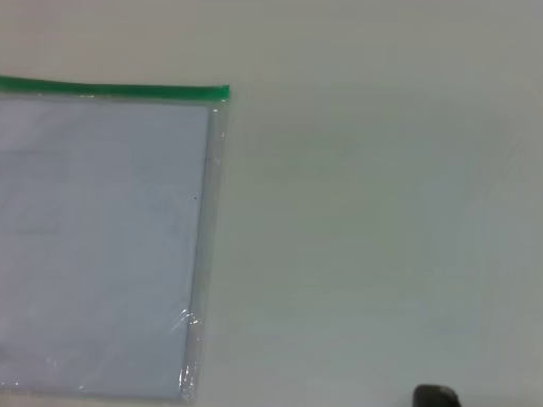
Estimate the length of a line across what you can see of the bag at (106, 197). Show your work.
Real size ~ 23.4 cm
Endpoints: (98, 396), (112, 85)
Apparent size = sqrt((112 - 98)**2 + (396 - 85)**2) = 311 px
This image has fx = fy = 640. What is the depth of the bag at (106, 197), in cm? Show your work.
Distance from the camera = focal length * real size / apparent size = 640 * 23.4 / 311 = 48.2 cm
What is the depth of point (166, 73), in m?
0.50
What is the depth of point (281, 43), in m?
0.50
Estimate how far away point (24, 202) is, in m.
0.48
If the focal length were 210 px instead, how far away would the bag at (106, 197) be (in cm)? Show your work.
Distance from the camera = focal length * real size / apparent size = 210 * 23.4 / 311 = 15.8 cm
